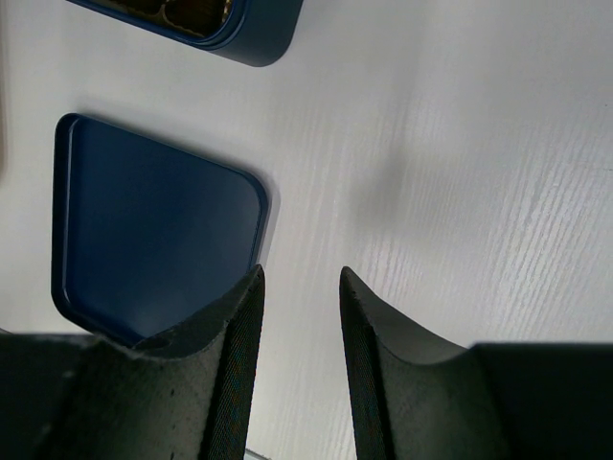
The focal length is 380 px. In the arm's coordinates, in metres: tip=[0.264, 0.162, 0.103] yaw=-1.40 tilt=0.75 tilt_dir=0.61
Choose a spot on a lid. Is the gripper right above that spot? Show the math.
Lid: at (143, 240)
Where the gripper would land: (356, 231)
Gap right in the picture ≈ -0.170 m
Gap up in the picture ≈ -0.022 m
Picture right, in the arm's axes = (cos(yaw), sin(yaw)) = (cos(-1.40), sin(-1.40)) = (0.170, -0.985)
Picture up, in the arm's axes = (-sin(yaw), cos(yaw)) = (0.985, 0.170)
Move = gap right · picture right + gap up · picture up = -0.170 · (0.170, -0.985) + (-0.022) · (0.985, 0.170) = (-0.051, 0.164) m
New position = tip + move = (0.264, 0.162) + (-0.051, 0.164) = (0.213, 0.326) m
Length of the move = √((-0.051)² + 0.164²) = 0.172 m
Lined up (within 0.02 m)? 0.172 ≥ 0.02, so no
